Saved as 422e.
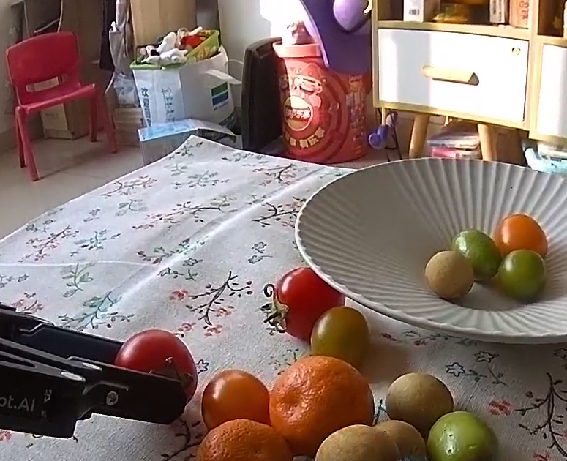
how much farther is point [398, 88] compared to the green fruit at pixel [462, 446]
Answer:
About 3.5 feet.
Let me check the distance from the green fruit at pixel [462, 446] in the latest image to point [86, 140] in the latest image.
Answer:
About 7.2 feet.
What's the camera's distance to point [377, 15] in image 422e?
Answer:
About 3.9 feet.
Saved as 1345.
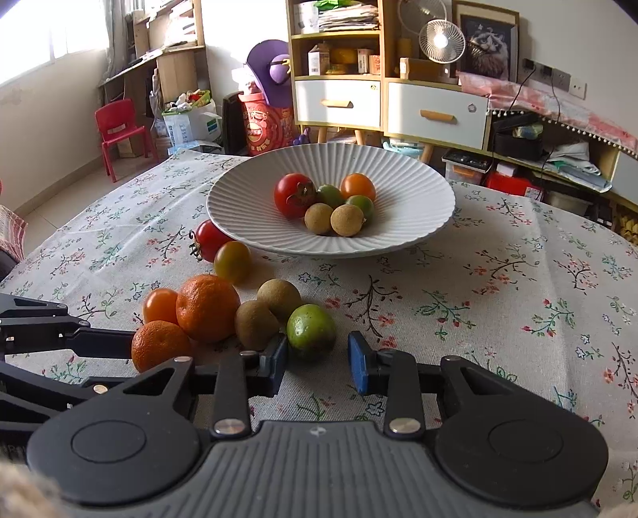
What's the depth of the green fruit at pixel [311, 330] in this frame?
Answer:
About 0.5 feet.
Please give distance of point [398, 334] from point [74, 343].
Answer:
About 0.6 feet.
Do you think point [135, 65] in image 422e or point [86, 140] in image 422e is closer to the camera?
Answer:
Point [135, 65] in image 422e.
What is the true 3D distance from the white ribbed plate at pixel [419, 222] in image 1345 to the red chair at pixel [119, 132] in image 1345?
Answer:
About 6.9 feet.
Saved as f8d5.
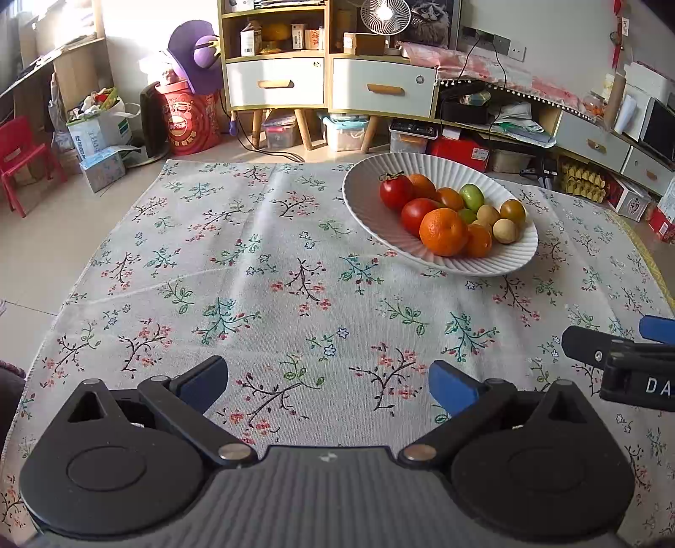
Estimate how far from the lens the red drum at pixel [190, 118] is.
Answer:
About 3.4 feet.
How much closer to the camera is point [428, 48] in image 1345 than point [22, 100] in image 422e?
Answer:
3.4 feet.
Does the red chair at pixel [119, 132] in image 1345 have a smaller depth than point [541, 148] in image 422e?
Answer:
No.
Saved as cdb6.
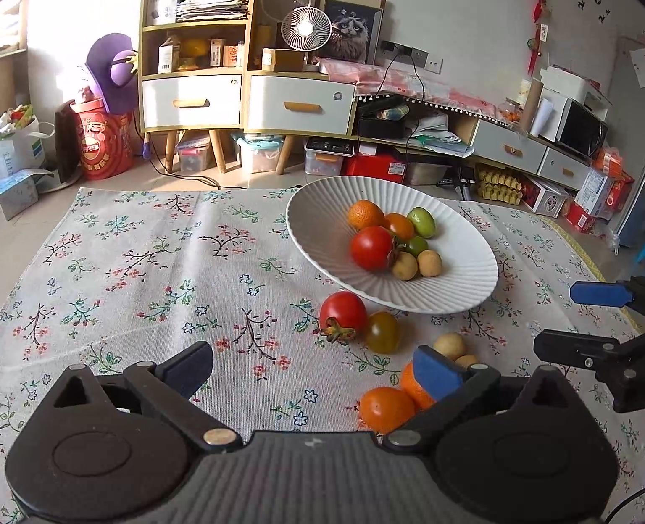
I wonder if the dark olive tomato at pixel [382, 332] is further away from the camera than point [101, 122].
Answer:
No.
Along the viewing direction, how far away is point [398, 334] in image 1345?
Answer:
About 0.5 feet.
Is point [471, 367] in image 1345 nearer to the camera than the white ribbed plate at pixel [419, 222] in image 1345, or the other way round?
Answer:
Point [471, 367] in image 1345.
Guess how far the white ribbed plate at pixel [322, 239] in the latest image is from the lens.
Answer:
About 0.9 feet.
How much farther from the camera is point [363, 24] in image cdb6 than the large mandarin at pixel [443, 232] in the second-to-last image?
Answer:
2.5 feet.
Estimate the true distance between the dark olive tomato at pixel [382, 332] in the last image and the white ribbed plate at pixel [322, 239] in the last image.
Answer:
About 0.3 feet.
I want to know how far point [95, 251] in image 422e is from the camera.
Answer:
About 1.3 feet.
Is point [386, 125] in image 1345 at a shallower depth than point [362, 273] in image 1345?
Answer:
No.
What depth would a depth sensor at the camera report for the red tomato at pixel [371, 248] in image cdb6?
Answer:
About 0.8 feet.
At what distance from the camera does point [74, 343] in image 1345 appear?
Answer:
About 0.4 feet.
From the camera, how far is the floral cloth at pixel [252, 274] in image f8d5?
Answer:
About 0.9 feet.
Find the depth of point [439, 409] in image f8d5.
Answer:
About 0.6 feet.
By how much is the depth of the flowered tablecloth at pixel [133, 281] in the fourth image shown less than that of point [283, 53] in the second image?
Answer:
2.7 feet.
